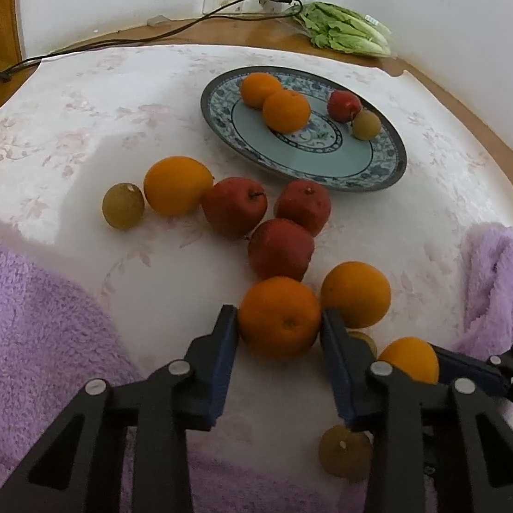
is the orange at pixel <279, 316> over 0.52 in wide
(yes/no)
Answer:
yes
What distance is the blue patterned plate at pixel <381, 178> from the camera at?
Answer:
19.8 cm
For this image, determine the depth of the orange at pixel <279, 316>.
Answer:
10.4 cm
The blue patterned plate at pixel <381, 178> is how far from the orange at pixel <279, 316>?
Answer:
14.3 cm
